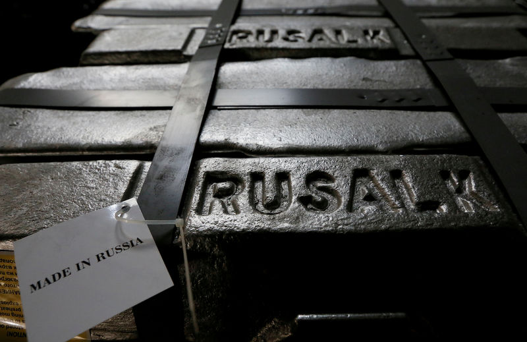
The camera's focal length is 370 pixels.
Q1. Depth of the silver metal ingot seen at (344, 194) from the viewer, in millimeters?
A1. 302 mm

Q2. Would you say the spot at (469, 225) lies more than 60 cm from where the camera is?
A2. No

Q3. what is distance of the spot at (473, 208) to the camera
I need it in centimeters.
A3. 29.0 cm

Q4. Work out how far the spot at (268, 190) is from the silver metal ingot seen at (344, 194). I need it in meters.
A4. 0.062 m

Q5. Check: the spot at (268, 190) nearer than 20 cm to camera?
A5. No

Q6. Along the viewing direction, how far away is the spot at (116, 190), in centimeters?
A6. 31.2 cm

